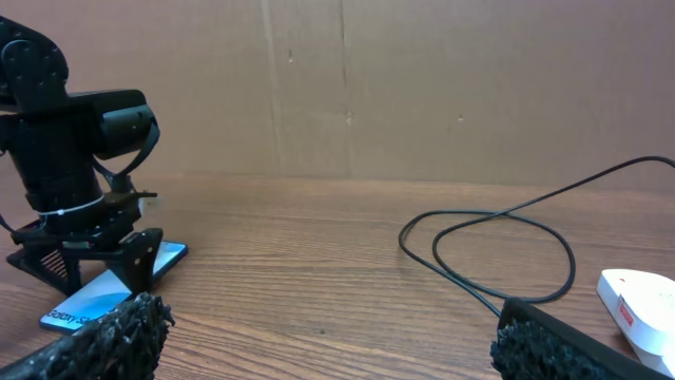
Operator: Tell me the distance from the viewpoint to the cardboard wall at <423, 86>. (in metres) Digits only.
Robot: 0.562
Operator: The surface at <127, 33> — depth in metres? Digits only.
Robot: 0.682
Operator: Camera-to-surface at <131, 317> range in metres? Digits only.
Robot: 0.079
Operator: Is the surface at <90, 21> at a shallower depth than the surface at <674, 122>? Return a boolean.
Robot: False
Operator: The surface at <452, 230>: less than 0.2 m from camera? Return a boolean.
Robot: False
Operator: When you look at this picture and think about how far things are from the camera, which would you say is nearer, the surface at <134, 17> or the surface at <217, 214>?
Robot: surface at <217, 214>
